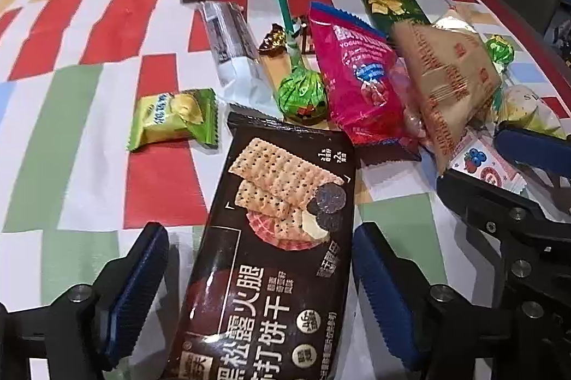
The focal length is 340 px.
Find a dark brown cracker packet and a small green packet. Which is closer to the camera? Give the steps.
Dark brown cracker packet: pixel (270, 272), depth ≈ 10.5 cm
Small green packet: pixel (177, 117), depth ≈ 14.6 cm
Comparison: 10.5 < 14.6
Answer: dark brown cracker packet
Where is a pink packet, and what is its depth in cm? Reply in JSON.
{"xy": [357, 76], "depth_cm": 13.0}
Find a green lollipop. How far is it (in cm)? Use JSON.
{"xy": [300, 92], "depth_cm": 15.0}
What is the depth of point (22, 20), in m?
0.23
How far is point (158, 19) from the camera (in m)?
0.22
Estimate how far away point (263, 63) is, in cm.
18.9
